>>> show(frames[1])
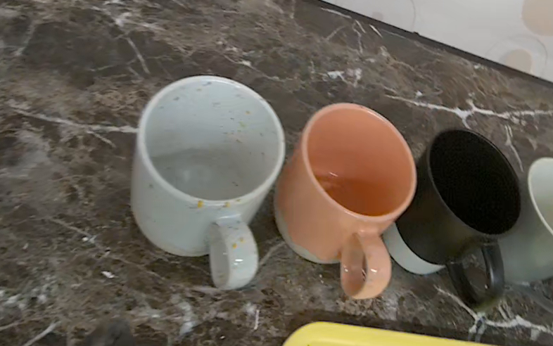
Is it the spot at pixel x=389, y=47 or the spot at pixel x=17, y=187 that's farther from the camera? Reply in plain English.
My answer is the spot at pixel x=389, y=47.
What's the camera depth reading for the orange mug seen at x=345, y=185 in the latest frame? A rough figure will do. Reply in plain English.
Depth: 42 cm.
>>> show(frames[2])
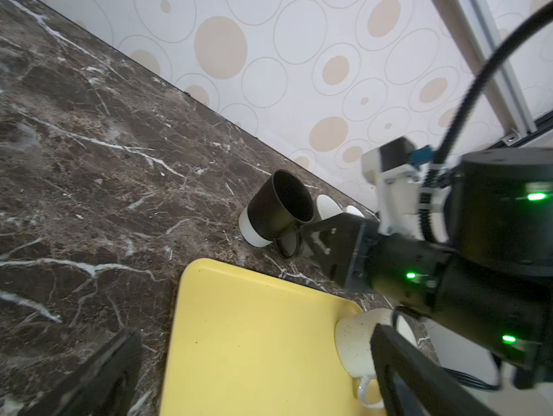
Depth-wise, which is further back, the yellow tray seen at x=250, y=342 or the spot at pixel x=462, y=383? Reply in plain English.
The yellow tray seen at x=250, y=342, I'd say.
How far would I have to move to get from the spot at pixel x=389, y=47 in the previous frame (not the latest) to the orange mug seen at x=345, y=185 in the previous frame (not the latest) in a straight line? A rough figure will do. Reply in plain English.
approx 21 cm
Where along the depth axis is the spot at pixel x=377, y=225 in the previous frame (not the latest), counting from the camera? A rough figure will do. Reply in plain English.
Approximately 33 cm.
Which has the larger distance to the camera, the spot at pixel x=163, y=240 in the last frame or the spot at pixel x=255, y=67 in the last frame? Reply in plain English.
That's the spot at pixel x=255, y=67 in the last frame.
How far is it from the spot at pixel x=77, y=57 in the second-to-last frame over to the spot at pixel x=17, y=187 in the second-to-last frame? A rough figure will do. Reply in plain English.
12 cm
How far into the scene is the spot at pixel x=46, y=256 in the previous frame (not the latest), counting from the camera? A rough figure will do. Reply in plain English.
About 36 cm.
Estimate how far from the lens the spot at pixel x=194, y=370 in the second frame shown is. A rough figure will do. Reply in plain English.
The camera is 23 cm from the spot at pixel x=194, y=370 in the second frame shown.
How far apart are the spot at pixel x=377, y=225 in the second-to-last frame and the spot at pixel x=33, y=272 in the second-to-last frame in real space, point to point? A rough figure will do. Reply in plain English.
My estimate is 22 cm.
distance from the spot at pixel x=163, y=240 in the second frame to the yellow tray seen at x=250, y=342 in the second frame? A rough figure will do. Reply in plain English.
Somewhere around 16 cm.
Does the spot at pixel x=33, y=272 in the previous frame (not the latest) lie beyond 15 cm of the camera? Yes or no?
yes
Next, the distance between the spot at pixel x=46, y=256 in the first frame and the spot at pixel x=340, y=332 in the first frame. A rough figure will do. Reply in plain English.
Estimated: 20 cm.
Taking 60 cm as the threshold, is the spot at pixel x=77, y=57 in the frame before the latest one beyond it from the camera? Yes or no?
no
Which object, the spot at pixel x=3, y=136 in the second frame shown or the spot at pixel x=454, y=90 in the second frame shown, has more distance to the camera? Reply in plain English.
The spot at pixel x=454, y=90 in the second frame shown is the more distant one.
